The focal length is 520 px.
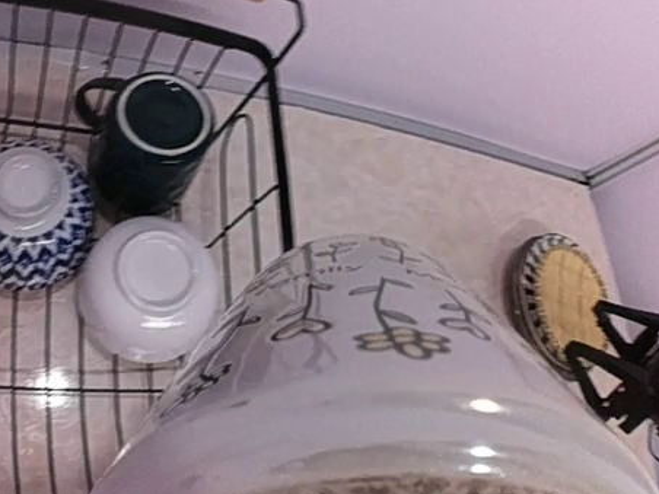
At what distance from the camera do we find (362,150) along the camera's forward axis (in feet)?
1.97

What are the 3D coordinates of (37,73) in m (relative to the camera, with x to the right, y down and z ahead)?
(-0.278, -0.162, 0.415)

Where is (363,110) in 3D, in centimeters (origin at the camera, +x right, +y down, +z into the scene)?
(4.2, -17.2, 63.1)

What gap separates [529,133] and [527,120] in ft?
0.14

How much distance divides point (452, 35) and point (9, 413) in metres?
0.56

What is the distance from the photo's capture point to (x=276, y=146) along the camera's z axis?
0.34 m

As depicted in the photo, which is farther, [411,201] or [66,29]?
[411,201]

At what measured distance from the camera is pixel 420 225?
60.7 centimetres

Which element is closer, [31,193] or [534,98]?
[31,193]

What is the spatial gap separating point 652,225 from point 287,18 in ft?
2.52

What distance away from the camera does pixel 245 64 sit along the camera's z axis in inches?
21.09

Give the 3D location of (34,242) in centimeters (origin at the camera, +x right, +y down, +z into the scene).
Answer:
(-20.0, -0.3, 31.0)

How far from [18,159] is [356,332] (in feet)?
1.08

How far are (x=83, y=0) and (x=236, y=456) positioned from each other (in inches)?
13.37

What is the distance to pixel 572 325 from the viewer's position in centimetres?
65.9

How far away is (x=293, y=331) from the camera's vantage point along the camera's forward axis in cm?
8.1

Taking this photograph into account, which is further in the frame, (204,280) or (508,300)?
(508,300)

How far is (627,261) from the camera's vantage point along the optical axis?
2.894 ft

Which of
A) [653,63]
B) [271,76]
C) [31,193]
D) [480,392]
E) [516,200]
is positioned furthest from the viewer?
[516,200]

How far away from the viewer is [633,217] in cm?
87.7

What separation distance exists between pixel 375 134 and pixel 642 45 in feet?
1.25

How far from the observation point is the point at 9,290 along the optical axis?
0.34 meters

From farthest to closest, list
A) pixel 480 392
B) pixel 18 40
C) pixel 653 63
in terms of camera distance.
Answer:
pixel 653 63 > pixel 18 40 > pixel 480 392
